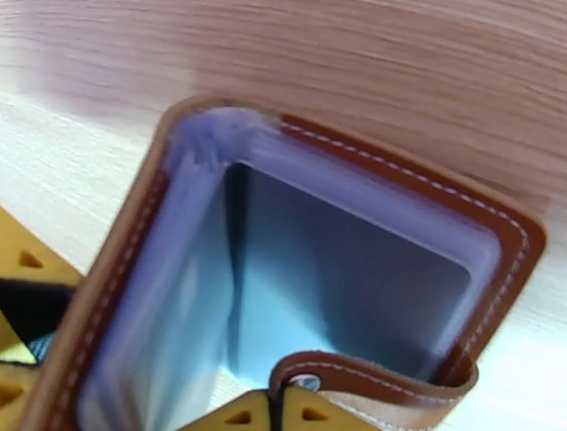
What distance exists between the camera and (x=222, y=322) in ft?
0.392

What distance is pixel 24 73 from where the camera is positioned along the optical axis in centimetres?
13.7

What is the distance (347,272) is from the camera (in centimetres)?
9.4

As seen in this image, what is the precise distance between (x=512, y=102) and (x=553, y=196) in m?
0.020

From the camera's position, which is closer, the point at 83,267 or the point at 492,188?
the point at 492,188

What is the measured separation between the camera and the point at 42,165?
0.533ft

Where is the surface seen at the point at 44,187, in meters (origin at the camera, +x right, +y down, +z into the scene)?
(-0.101, -0.011, 0.170)

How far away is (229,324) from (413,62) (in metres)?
0.086

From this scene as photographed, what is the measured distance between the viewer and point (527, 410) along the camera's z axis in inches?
3.98

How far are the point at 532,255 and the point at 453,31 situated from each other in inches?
1.74

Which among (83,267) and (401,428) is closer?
(401,428)

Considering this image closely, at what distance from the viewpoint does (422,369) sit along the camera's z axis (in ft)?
0.313

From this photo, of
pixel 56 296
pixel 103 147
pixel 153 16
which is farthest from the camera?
pixel 103 147

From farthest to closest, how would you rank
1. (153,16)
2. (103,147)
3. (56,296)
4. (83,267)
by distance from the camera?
(83,267) → (103,147) → (153,16) → (56,296)

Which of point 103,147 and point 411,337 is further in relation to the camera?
point 103,147

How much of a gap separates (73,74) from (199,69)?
0.173 ft

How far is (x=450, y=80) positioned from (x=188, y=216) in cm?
5.4

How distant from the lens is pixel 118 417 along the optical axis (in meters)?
0.065

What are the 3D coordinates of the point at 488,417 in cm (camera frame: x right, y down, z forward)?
(5.9, 5.9, 11.0)

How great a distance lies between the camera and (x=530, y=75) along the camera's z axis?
0.063 meters

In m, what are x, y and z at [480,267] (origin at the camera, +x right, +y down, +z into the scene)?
(0.037, 0.010, 0.079)

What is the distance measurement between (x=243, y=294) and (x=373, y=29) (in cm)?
7.2

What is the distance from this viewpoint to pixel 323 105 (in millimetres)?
87
